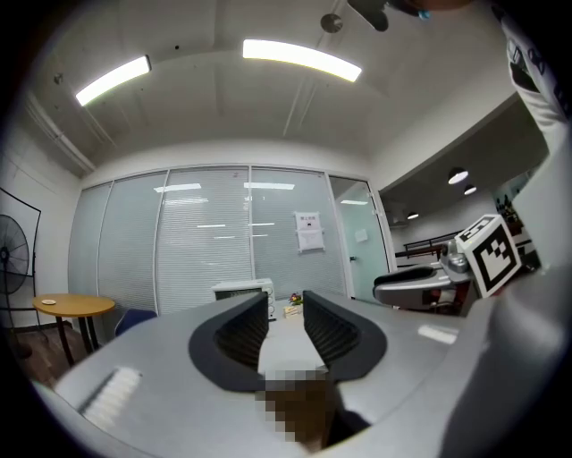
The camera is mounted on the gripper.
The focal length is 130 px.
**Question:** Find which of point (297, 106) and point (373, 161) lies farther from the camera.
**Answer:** point (373, 161)

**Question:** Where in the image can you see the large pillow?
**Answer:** large pillow not found

